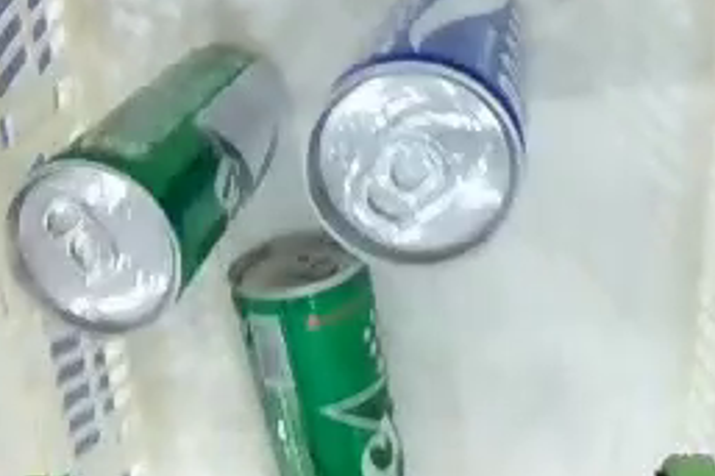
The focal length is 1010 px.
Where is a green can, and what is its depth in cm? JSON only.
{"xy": [304, 296], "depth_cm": 34.6}
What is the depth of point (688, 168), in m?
0.35
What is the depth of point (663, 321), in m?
0.38
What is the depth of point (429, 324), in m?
0.40
